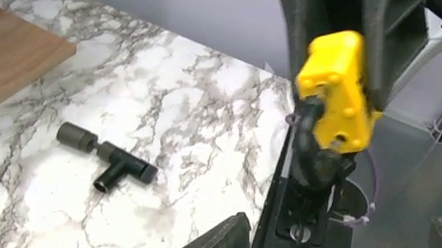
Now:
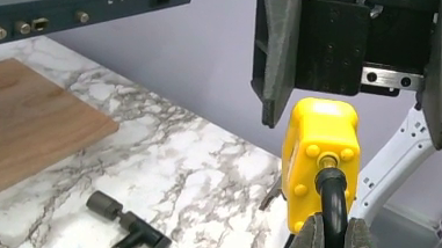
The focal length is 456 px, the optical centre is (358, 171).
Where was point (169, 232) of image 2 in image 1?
[154, 159]
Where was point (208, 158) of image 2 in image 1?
[182, 75]
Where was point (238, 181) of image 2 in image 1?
[219, 97]
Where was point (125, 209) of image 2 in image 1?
[101, 139]
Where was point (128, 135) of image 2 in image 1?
[88, 57]
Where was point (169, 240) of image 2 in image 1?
[155, 168]
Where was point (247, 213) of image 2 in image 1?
[234, 131]
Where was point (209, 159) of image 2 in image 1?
[184, 76]
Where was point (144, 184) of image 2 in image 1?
[117, 110]
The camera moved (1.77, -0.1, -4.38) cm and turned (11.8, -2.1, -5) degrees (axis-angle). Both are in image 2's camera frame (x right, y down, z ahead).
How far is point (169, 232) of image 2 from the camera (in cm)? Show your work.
In image 1: (154, 159)
Lens distortion: small
Without the rotation = (154, 159) rotated by (-11.8, 2.1, 5) degrees = (169, 236)
Shift in y = 236 - 232 = 4 px, too small to triangulate
Depth by eye: about 68.5 cm
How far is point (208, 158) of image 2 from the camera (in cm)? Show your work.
In image 1: (182, 75)
Lens distortion: small
Without the rotation = (182, 75) rotated by (-11.8, 2.1, 5) degrees = (210, 157)
Shift in x = 210 - 208 = 2 px, too small to triangulate
Depth by eye: about 84.2 cm
